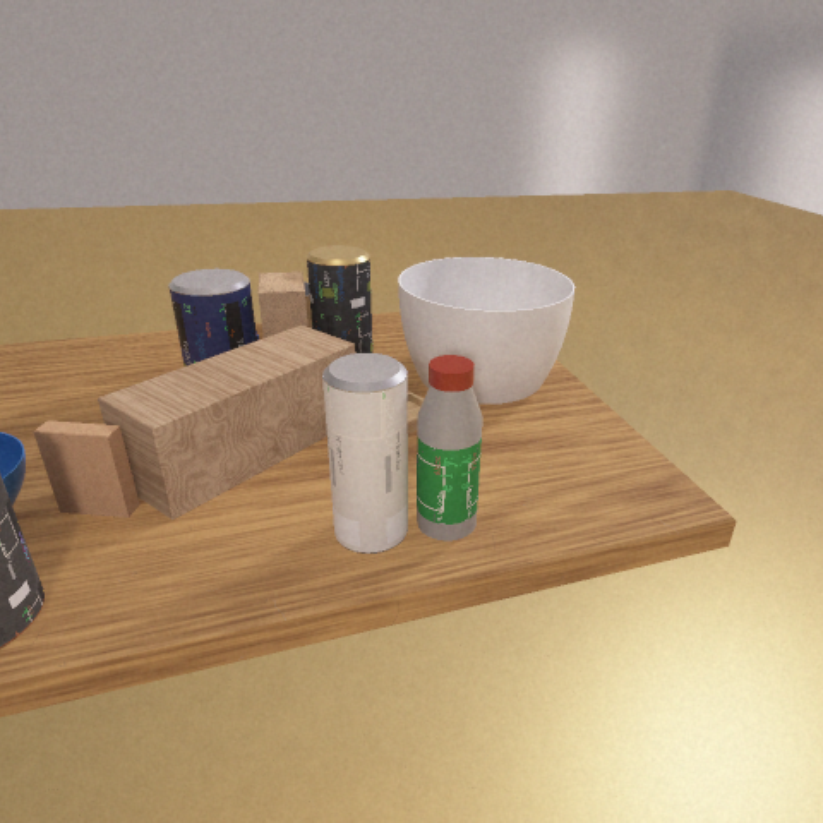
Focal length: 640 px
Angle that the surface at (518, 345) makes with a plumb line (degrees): 7
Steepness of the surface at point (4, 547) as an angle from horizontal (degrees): 90
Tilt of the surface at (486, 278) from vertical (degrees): 4
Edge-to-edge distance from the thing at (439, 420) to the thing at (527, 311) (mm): 147
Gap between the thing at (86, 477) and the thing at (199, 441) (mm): 5
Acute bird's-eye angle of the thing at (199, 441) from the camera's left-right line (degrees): 50
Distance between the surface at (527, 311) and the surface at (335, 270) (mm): 208
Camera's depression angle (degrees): 29
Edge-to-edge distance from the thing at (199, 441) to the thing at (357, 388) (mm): 97
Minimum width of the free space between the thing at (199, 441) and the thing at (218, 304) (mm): 60
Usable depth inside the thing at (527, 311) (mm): 105
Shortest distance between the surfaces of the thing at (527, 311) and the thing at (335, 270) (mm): 38
